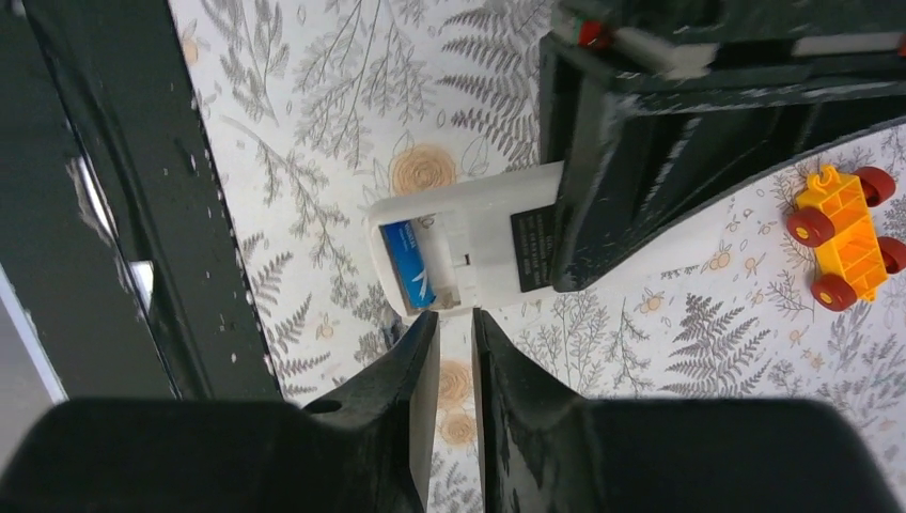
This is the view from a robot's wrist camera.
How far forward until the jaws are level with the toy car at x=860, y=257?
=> 132 millimetres
